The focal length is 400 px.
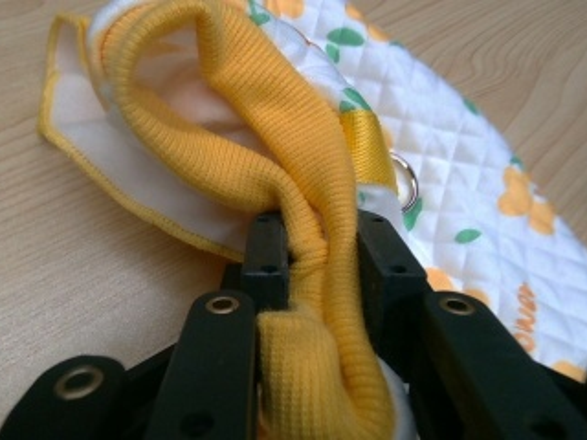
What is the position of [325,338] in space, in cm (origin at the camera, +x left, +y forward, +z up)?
(-0.6, 7.5, -2.2)

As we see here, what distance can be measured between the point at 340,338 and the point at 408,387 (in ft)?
0.053

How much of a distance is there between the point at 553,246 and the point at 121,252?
0.141 m

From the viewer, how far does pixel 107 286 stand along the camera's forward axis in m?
0.125

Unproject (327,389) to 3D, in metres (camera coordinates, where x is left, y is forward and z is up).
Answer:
(-0.006, 0.068, -0.029)

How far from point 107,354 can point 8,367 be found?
2.6 centimetres

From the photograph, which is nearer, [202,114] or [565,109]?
[202,114]

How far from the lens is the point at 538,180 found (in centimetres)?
19.5

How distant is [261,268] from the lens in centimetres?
8.0

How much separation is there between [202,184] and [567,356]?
0.098 m

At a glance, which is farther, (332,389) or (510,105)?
(510,105)

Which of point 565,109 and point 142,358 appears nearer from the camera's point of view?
point 142,358

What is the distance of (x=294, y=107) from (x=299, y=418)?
71 millimetres

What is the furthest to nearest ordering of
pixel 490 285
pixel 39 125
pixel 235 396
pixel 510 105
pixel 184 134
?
pixel 510 105 > pixel 39 125 > pixel 490 285 > pixel 184 134 > pixel 235 396

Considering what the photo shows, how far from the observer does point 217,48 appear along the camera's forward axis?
9.4 centimetres

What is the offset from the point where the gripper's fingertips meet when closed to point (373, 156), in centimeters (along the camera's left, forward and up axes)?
(-2.0, 1.1, 2.7)

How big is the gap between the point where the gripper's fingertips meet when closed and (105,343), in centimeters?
6.8

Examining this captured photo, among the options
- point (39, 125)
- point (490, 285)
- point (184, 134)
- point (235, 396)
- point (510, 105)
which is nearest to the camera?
point (235, 396)

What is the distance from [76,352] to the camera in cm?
11.4

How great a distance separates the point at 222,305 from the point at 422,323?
1.46 inches

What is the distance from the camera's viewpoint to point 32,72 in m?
0.159

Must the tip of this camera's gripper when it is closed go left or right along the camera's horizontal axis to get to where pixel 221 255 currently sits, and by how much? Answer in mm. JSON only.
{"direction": "left", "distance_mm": 28}

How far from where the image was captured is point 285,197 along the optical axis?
0.100 meters

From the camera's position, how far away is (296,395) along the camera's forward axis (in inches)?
2.60

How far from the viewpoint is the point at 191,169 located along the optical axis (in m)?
0.095

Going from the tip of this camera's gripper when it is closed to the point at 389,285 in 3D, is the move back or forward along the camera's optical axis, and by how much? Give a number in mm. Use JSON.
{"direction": "back", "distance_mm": 36}

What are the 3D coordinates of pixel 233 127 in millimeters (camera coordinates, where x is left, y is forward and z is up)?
(17, 112, 26)
